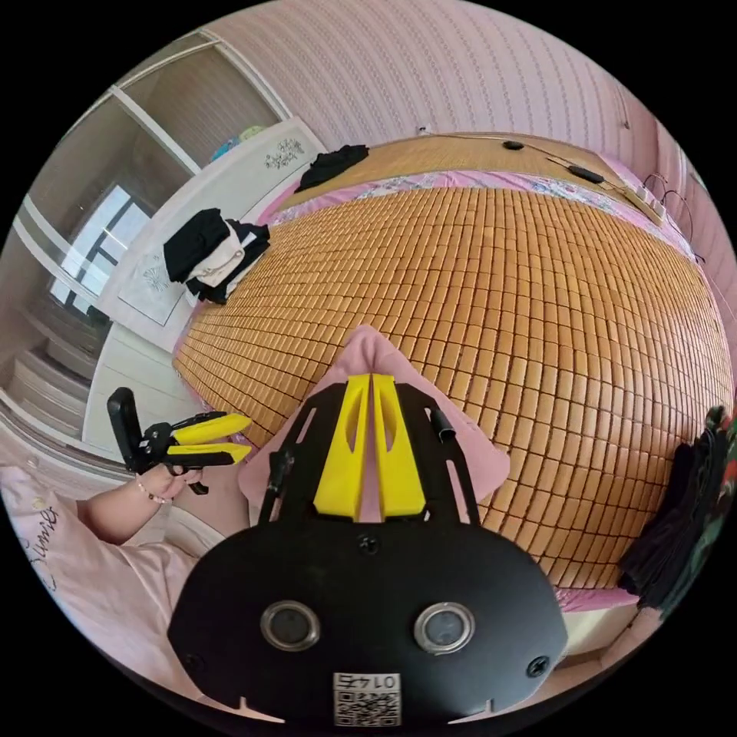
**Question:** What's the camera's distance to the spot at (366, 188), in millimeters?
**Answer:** About 663 millimeters

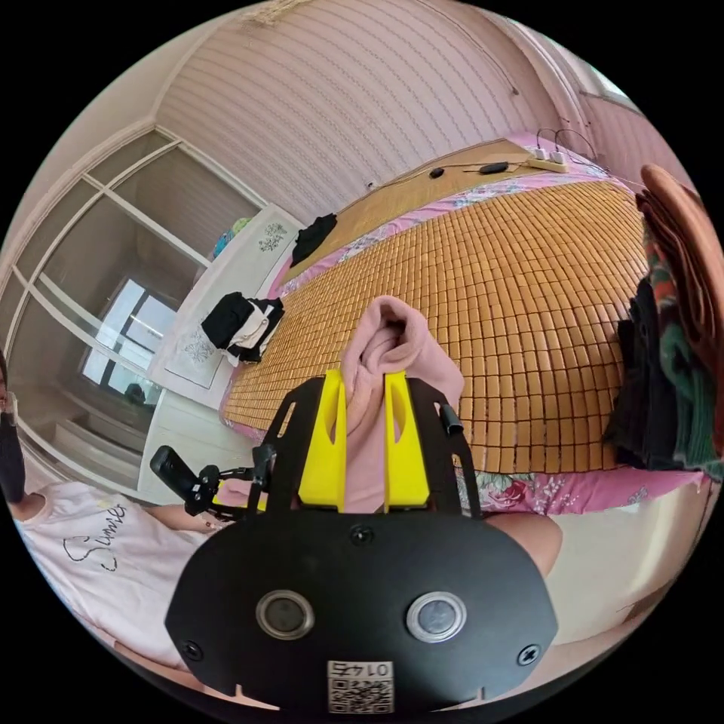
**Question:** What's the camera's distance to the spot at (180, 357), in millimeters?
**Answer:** About 1074 millimeters

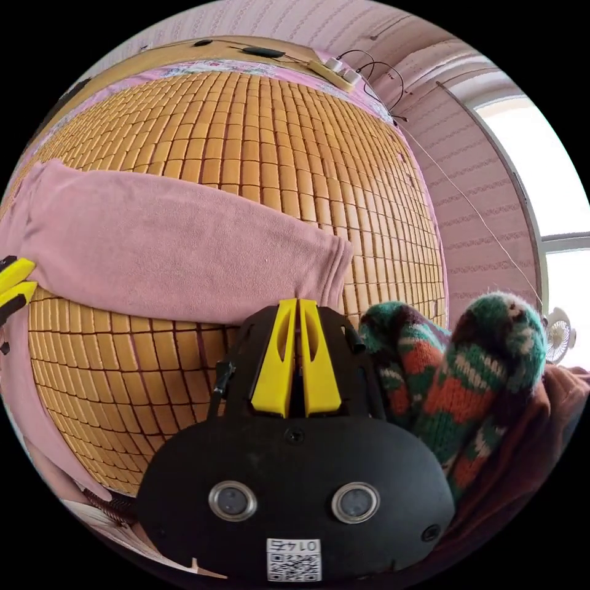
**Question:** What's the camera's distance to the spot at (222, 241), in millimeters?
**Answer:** About 142 millimeters

